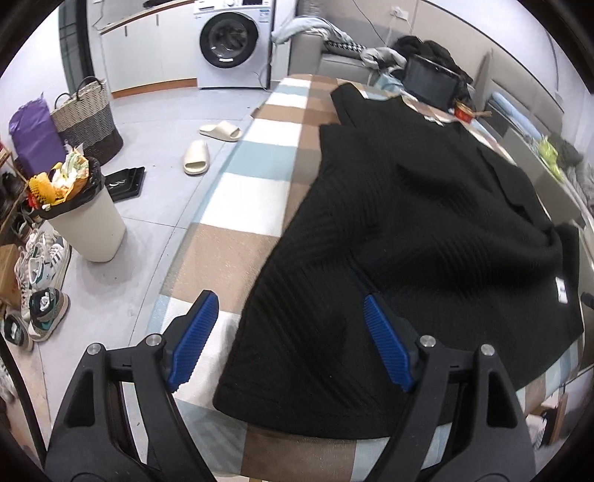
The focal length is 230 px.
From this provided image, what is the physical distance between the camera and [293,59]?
123.0 centimetres

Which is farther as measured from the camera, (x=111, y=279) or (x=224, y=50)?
(x=224, y=50)

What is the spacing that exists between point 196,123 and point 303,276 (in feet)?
4.888

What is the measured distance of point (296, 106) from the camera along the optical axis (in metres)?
0.365

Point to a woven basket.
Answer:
(87, 119)

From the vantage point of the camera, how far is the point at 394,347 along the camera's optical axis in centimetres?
7.0

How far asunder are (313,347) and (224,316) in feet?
0.216

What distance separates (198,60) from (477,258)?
2.157 m

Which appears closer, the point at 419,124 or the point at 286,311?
the point at 286,311

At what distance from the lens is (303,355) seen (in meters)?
0.121

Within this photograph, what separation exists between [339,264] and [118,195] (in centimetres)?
108.6

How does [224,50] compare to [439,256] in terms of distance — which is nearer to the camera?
[439,256]

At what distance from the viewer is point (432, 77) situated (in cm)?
71.8

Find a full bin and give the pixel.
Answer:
(84,219)

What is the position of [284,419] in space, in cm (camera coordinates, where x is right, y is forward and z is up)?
(-0.4, 10.0, -10.7)

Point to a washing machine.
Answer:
(230, 37)

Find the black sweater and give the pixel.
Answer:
[408, 230]

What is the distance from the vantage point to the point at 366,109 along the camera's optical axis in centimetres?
32.6

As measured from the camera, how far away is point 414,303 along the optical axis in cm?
14.9

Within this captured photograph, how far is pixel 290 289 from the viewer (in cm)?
13.6

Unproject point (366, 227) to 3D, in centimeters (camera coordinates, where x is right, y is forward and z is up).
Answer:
(5.7, 16.5, 0.5)
